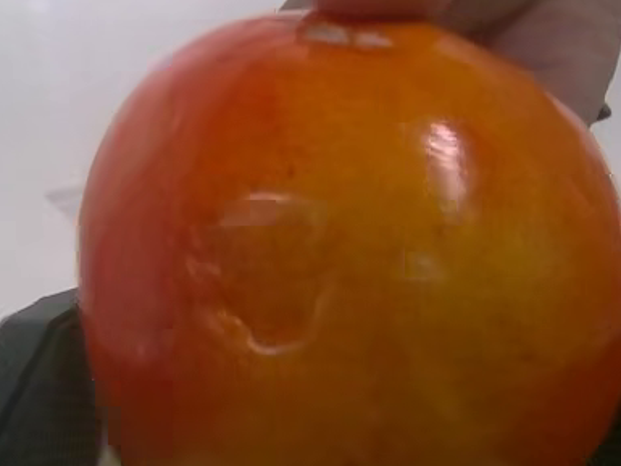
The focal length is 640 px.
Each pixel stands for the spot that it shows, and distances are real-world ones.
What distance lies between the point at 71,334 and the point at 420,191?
0.150 feet

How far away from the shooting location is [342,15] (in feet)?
0.27

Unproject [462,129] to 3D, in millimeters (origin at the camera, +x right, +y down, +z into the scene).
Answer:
(15, -11, 67)

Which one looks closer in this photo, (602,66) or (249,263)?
(249,263)

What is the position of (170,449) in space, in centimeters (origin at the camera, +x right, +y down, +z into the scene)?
(-1.5, 2.4, 6.9)

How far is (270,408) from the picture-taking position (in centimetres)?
6.4

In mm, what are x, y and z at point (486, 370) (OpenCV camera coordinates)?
(18, 14, 65)

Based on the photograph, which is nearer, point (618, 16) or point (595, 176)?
point (595, 176)

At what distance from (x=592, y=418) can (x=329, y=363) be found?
33 mm

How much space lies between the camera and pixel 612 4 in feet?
0.53

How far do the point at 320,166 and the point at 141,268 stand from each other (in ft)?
0.07

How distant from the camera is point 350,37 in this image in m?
0.07

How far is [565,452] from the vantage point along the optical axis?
0.07 meters

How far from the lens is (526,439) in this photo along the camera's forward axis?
6.9 centimetres

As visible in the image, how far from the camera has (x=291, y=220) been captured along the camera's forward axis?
2.48 inches

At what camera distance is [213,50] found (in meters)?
0.07

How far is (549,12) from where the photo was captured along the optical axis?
0.514 feet

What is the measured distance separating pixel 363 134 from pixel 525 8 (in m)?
0.11

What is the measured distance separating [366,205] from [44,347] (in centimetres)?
4.0
